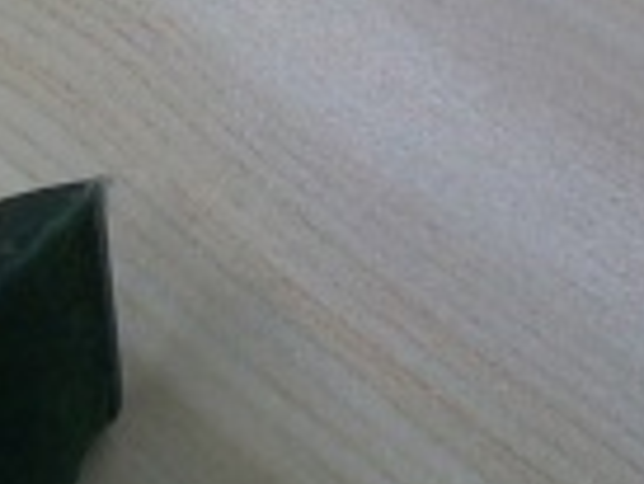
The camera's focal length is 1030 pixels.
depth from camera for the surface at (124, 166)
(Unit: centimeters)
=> about 11.5 cm
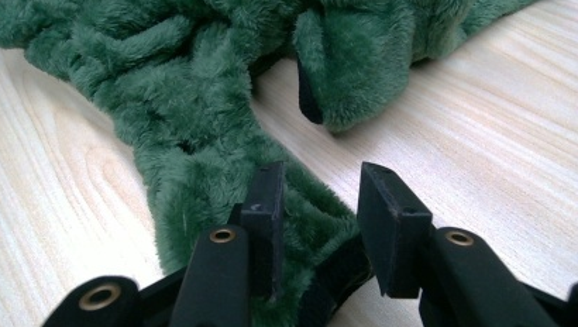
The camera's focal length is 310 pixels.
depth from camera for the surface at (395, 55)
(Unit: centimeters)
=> about 12.6 cm
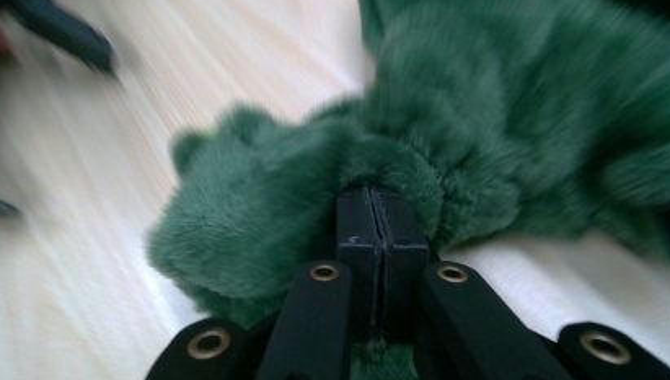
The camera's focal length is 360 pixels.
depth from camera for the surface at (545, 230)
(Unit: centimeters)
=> about 12.6 cm
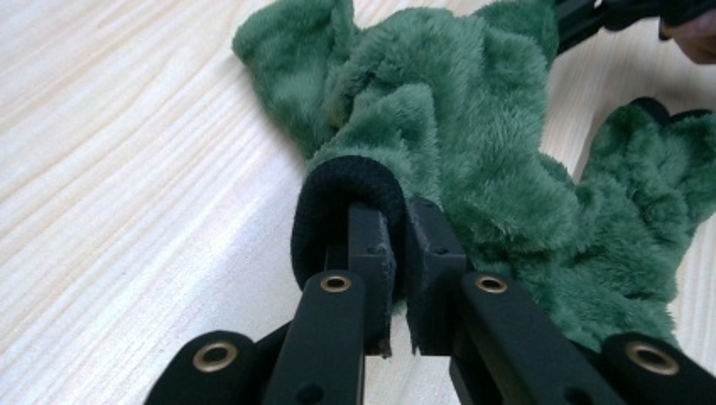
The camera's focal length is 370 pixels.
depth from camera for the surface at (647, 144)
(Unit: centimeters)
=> about 20.2 cm
